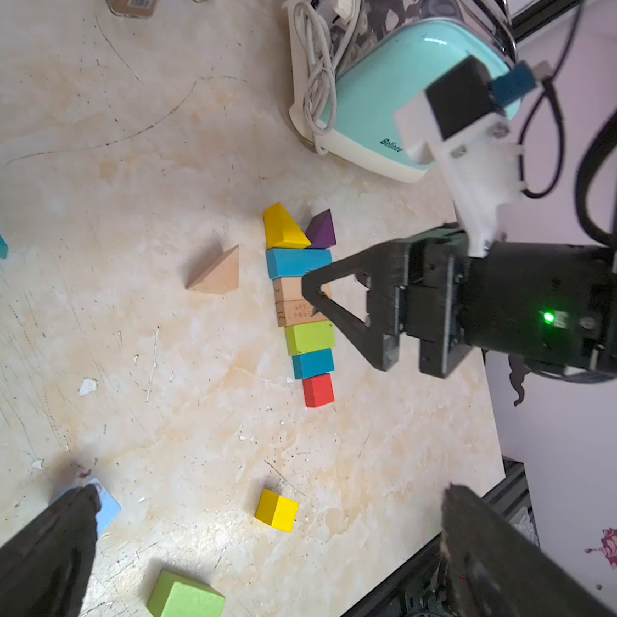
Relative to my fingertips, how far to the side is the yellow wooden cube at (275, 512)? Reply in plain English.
I need to move sideways to line up with the yellow wooden cube at (275, 512), and the move is 1.2 cm right.
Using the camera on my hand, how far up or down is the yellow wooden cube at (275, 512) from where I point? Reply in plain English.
In the wrist camera image, the vertical offset of the yellow wooden cube at (275, 512) from the gripper's pointing line is 21.8 cm down.
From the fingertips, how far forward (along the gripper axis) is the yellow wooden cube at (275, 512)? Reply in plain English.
The along-axis distance from the fingertips to the yellow wooden cube at (275, 512) works out to 15.1 cm.
